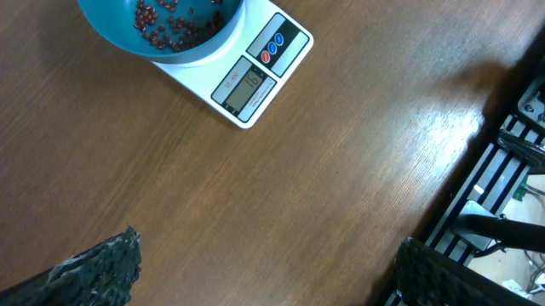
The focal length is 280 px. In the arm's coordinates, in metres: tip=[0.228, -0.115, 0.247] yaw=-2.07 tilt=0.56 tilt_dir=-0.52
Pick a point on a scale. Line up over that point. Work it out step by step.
Scale: at (237, 79)
Where the gripper would land: (269, 201)
Gap right in the picture ≈ -0.043 m
Gap up in the picture ≈ 0.151 m
Picture right, in the arm's axes = (cos(yaw), sin(yaw)) = (cos(-2.07), sin(-2.07)) = (-0.479, -0.878)
Picture up, in the arm's axes = (-sin(yaw), cos(yaw)) = (0.878, -0.479)
Move = gap right * picture right + gap up * picture up = -0.043 * (-0.479, -0.878) + 0.151 * (0.878, -0.479) = (0.153, -0.035) m
New position = tip + move = (0.228, -0.115) + (0.153, -0.035) = (0.381, -0.150) m
Distance to move = sqrt(0.153^2 + (-0.035)^2) = 0.157 m
Lined up before the move (within 0.02 m)? 0.157 >= 0.02, so no
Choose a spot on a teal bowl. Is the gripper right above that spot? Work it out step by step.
Teal bowl: at (111, 14)
Where the gripper would land: (269, 201)
Gap right in the picture ≈ -0.173 m
Gap up in the picture ≈ 0.203 m
Picture right, in the arm's axes = (cos(yaw), sin(yaw)) = (cos(-2.07), sin(-2.07)) = (-0.479, -0.878)
Picture up, in the arm's axes = (-sin(yaw), cos(yaw)) = (0.878, -0.479)
Move = gap right * picture right + gap up * picture up = -0.173 * (-0.479, -0.878) + 0.203 * (0.878, -0.479) = (0.261, 0.055) m
New position = tip + move = (0.228, -0.115) + (0.261, 0.055) = (0.489, -0.060) m
Distance to move = sqrt(0.261^2 + 0.055^2) = 0.267 m
Lined up (within 0.02 m)? 0.267 >= 0.02, so no
